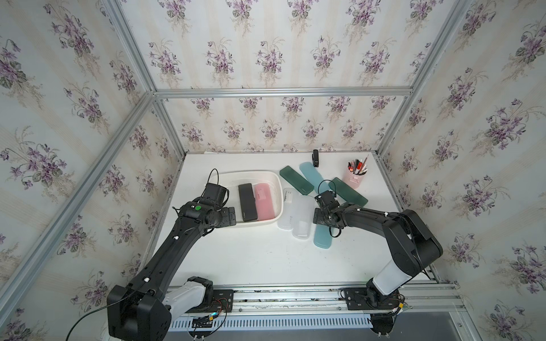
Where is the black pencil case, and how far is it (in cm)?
(248, 209), 96.4 cm
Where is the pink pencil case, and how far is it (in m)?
(264, 205), 1.004 m
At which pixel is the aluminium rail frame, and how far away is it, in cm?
(445, 298), 77.0 cm
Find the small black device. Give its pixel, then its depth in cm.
(315, 156), 116.9 cm
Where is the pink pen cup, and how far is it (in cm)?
(356, 169), 101.6 cm
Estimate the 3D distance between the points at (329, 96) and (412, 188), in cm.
61.5
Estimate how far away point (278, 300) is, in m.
0.76
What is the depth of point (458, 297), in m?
0.77
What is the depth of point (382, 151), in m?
1.25
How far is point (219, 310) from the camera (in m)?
0.72
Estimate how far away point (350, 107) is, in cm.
106.7
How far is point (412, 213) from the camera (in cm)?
50.3
